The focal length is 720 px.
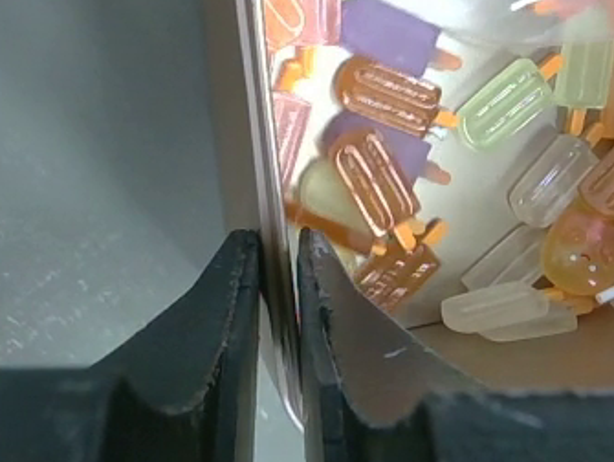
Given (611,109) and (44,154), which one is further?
(611,109)

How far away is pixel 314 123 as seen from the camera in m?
0.18

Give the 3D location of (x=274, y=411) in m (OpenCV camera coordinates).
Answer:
(-0.010, 0.050, 0.207)

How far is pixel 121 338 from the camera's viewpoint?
189 millimetres

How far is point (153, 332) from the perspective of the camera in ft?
0.31

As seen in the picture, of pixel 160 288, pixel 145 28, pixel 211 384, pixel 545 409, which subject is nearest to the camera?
pixel 545 409

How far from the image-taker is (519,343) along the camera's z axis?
211mm

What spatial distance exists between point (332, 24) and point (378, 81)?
19mm

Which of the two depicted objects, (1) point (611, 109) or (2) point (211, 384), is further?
(1) point (611, 109)

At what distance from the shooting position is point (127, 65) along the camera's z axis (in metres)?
0.17

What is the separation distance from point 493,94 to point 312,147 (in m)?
0.05

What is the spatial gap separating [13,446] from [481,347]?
0.618 ft

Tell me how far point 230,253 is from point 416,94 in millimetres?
84

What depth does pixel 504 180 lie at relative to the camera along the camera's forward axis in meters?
0.20

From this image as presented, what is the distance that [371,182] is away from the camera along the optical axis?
7.59 inches

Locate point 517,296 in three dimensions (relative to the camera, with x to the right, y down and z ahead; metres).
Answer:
(0.060, 0.018, 0.209)

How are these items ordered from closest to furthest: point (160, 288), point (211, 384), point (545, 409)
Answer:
point (545, 409), point (211, 384), point (160, 288)

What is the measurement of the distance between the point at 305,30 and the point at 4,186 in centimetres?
8.3

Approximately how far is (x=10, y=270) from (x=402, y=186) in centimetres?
10.4

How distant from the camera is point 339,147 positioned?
188 mm

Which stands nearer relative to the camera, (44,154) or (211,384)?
(211,384)

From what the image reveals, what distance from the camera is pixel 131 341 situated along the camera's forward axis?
9.1 cm

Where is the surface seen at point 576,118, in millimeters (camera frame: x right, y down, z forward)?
(75, -32, 200)
